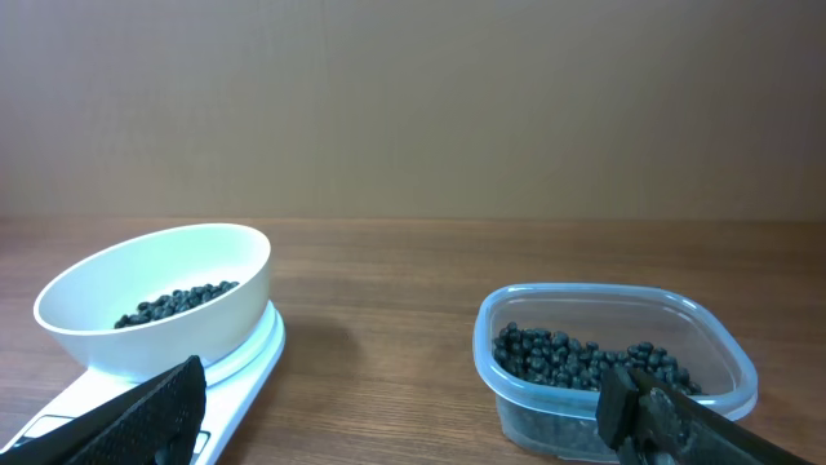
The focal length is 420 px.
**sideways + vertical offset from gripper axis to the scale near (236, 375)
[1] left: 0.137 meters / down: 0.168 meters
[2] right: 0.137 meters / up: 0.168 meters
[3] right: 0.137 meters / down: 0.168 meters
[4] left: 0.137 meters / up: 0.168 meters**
[1]

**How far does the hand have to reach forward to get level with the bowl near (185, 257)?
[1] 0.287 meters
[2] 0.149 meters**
[1]

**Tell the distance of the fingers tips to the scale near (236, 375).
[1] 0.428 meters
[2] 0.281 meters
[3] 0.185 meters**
[2]

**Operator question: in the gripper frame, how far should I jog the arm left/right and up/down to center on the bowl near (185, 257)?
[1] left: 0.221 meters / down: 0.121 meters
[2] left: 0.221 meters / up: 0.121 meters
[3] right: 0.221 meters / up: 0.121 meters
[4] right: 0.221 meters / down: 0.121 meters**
[1]

